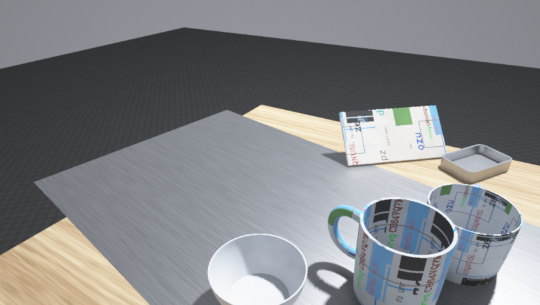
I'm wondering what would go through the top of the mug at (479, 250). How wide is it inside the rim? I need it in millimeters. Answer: Around 74mm
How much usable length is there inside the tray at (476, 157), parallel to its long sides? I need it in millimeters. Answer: Around 78mm
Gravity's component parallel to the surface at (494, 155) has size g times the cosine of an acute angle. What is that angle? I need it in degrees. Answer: Around 2 deg
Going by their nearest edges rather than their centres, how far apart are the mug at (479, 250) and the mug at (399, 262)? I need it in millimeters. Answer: Around 9mm
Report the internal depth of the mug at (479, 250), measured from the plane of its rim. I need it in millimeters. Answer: Around 56mm
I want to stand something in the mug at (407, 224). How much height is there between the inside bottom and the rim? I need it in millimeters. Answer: Around 69mm
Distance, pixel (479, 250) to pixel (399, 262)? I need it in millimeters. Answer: Around 91mm
